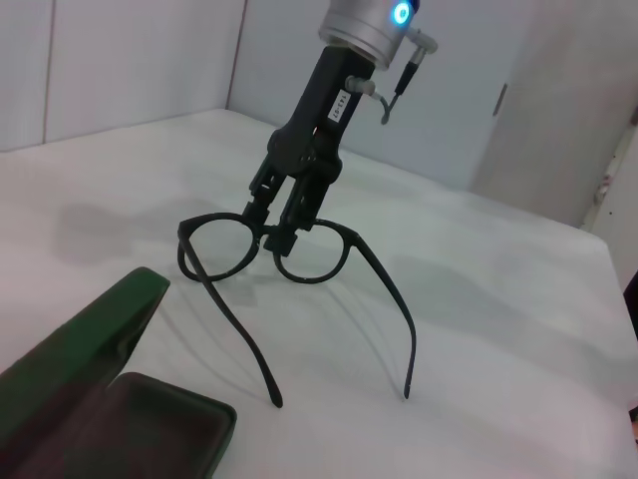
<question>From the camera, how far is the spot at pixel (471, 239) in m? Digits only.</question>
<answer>0.690</answer>
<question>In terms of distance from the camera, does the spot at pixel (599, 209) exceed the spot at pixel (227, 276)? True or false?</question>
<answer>True</answer>
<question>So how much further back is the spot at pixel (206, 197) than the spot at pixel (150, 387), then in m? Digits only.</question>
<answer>0.298</answer>
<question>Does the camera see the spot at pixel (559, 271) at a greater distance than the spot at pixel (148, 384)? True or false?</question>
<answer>True</answer>
